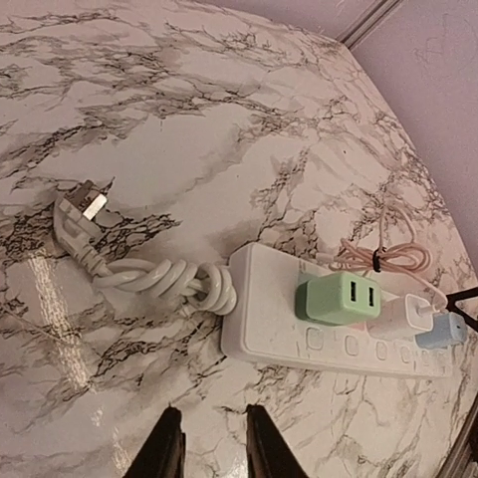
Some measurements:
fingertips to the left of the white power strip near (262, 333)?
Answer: yes
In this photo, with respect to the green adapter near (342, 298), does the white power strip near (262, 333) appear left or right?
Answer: left
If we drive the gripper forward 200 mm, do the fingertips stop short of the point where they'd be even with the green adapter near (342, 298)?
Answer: no
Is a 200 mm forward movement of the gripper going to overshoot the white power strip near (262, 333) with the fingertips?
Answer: yes
